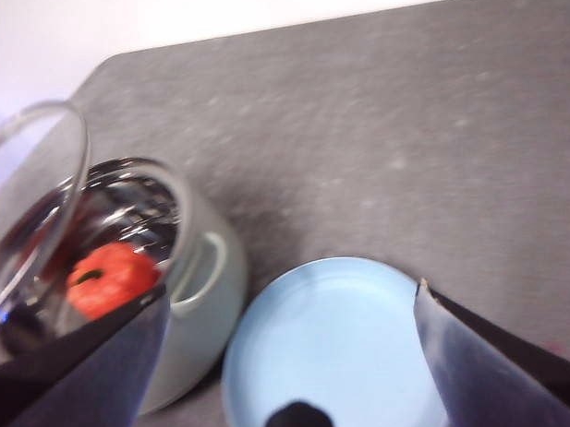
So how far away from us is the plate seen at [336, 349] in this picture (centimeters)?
37.6

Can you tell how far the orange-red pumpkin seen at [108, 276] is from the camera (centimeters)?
39.0

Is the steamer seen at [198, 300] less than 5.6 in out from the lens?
No.

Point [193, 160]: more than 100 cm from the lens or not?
No.

